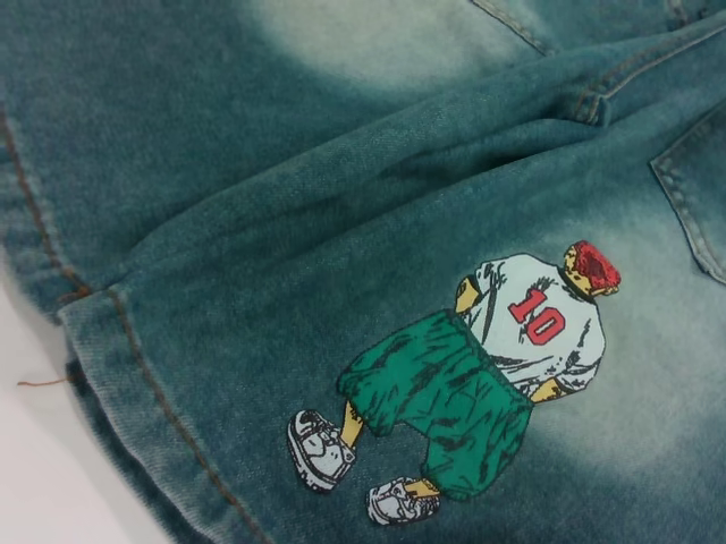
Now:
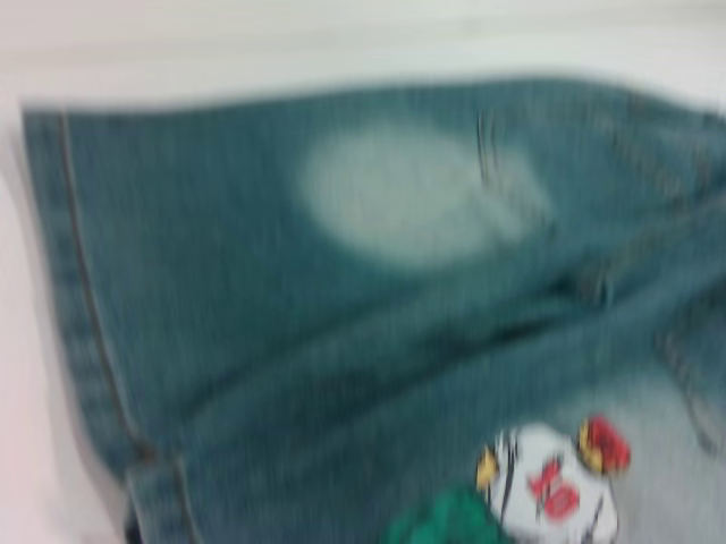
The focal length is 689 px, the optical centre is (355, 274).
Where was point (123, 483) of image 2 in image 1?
[58, 322]
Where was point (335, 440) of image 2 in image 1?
[301, 271]
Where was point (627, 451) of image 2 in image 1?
[618, 277]
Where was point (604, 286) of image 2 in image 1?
[601, 105]
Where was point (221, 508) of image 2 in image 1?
[176, 342]
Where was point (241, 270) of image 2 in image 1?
[187, 91]
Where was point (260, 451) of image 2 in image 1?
[216, 283]
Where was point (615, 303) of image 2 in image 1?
[612, 124]
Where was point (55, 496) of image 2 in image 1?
out of view
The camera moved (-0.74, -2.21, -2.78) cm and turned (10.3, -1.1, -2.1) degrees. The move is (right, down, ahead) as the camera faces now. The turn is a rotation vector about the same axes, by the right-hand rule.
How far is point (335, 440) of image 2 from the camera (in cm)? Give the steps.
Match in image 1: (301, 271)
Lens distortion: small
Without the rotation = (301, 271) rotated by (-10.3, 1.1, 2.1) degrees = (311, 394)
Parallax in y = 394 − 440 = -46 px
Pixels from centre = 394 − 274 = 120 px
Depth = (focal length × move down − pixels from centre × move ahead) / parallax = (689 × (-2.21) − 120 × (-2.78)) / (-46) = (-1522.69 − (-333.6)) / (-46) = -1189.09 / (-46) = 25.8 cm
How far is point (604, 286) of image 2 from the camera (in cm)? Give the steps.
Match in image 1: (601, 105)
Lens distortion: small
Without the rotation = (601, 105) rotated by (-10.3, 1.1, 2.1) degrees = (613, 240)
Parallax in y = 240 − 286 = -46 px
Pixels from centre = 240 − 274 = -34 px
Depth = (focal length × move down − pixels from centre × move ahead) / parallax = (689 × (-2.21) − (-34) × (-2.78)) / (-46) = (-1522.69 − 94.52) / (-46) = -1617.21 / (-46) = 35.2 cm
